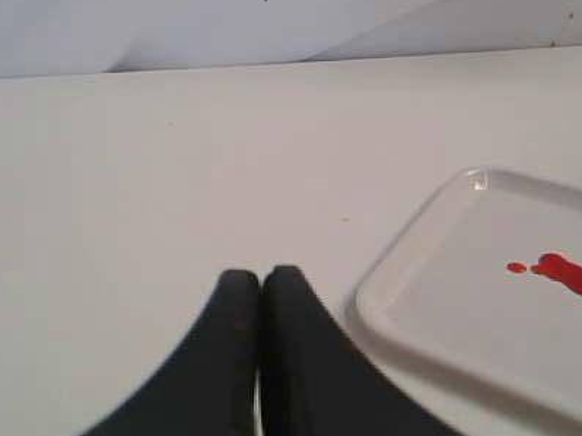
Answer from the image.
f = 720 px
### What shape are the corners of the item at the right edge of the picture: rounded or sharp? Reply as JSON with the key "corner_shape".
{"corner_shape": "rounded"}

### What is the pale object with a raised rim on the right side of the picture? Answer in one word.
Tray

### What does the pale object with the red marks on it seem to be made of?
Probably plastic

### How far is the point at column 207, row 252 from where the picture was taken? (Unit: cm) Return JSON.
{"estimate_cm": 46.3}

